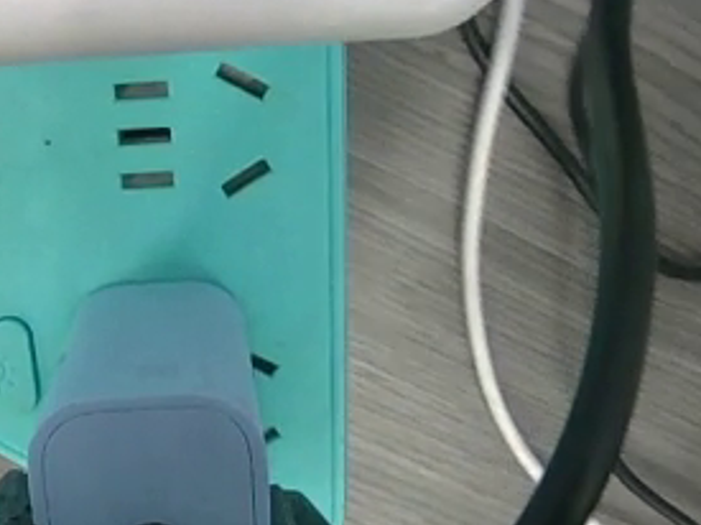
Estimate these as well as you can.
**Quick one: depth of the point at 692,378, in metres? Format: JSON**
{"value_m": 0.256}

**Quick one: depth of the point at 513,391, in metres? Format: JSON**
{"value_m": 0.249}

**Quick one: depth of the point at 98,381, in metres? Format: JSON**
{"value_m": 0.112}

**Quick one: depth of the point at 444,141, in metres? Format: JSON**
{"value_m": 0.227}

